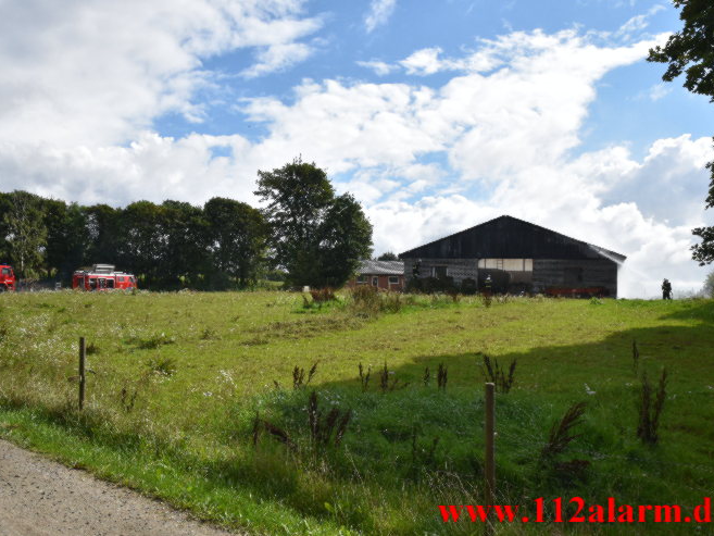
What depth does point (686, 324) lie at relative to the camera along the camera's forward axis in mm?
19356

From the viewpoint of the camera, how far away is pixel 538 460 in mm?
6377

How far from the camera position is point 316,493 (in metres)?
5.76

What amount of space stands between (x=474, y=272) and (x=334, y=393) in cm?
3561

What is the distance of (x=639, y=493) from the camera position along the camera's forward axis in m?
6.01

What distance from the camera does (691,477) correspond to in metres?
6.44

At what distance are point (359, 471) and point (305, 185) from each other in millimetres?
55142

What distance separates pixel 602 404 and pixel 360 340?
31.8 ft

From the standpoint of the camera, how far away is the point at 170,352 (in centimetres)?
1514

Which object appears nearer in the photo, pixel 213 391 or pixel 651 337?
pixel 213 391

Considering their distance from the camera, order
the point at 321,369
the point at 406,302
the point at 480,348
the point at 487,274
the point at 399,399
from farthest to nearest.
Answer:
the point at 487,274, the point at 406,302, the point at 480,348, the point at 321,369, the point at 399,399

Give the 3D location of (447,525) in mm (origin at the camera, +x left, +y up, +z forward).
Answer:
(-921, -2634, 5009)

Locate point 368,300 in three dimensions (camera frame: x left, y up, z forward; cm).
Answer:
(-60, -165, 2482)

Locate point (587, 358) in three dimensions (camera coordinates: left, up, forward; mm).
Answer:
(-6297, -2465, 13489)

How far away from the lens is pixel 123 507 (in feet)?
18.0

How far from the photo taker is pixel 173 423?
25.8 ft

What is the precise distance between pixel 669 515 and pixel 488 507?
2326 millimetres

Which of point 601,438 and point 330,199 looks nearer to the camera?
point 601,438

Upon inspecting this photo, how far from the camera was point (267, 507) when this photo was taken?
18.0 feet

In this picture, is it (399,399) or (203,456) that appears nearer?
(203,456)

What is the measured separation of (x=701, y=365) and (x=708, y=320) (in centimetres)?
963

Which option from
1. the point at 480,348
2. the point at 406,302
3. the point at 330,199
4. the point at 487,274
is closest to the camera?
the point at 480,348

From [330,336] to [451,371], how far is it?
7.09 meters
